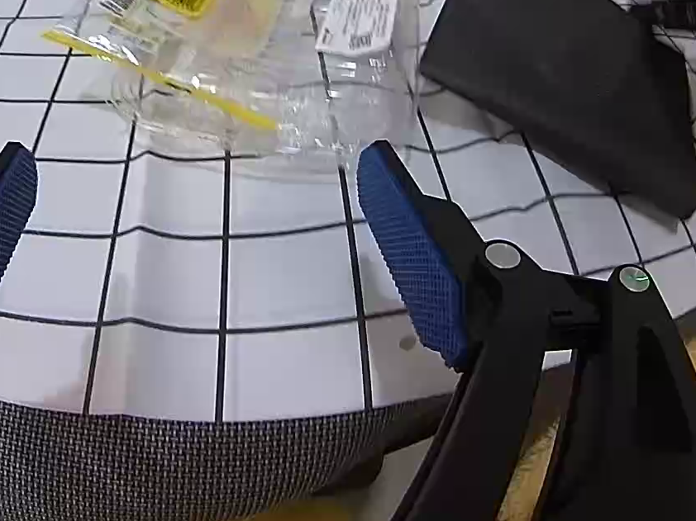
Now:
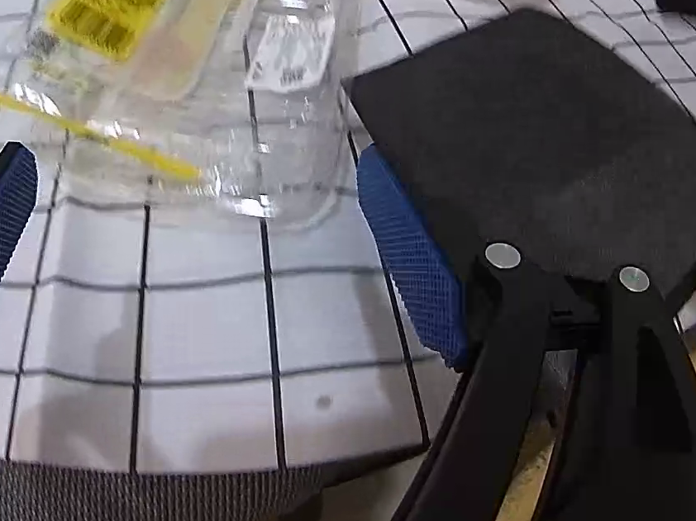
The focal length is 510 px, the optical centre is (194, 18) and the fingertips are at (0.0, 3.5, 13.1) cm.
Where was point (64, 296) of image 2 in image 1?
[147, 245]
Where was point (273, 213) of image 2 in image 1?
[351, 166]
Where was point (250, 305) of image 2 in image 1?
[334, 252]
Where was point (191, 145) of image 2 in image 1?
[267, 101]
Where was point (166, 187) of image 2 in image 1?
[245, 138]
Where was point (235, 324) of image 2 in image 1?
[318, 271]
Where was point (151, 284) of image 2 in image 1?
[234, 232]
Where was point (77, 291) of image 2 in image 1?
[159, 241]
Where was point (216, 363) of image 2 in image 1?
[302, 309]
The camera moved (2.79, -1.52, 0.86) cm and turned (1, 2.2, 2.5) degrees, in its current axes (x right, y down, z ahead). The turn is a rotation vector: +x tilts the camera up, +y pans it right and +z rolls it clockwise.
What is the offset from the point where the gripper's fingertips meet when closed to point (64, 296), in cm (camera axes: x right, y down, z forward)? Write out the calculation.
In image 1: (147, 245)
Lens distortion: too large to triangulate
Depth ≈ 16.6 cm
Right of the camera ≈ -4.8 cm
Down from the camera ≈ 10.4 cm
Offset = (right, down, depth) - fingertips = (-4.8, 10.4, 16.6) - (0.0, 3.5, 13.1) = (-4.8, 6.9, 3.5) cm
If I closed now, would that point be between the fingertips? no
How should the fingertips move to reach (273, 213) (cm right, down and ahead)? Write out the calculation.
In image 1: (351, 166)
Lens distortion: too large to triangulate
Depth ≈ 18.9 cm
Right of the camera ≈ 3.1 cm
Down from the camera ≈ 7.7 cm
Offset = (right, down, depth) - fingertips = (3.1, 7.7, 18.9) - (0.0, 3.5, 13.1) = (3.1, 4.2, 5.8) cm
If I closed now, would that point be between the fingertips? no
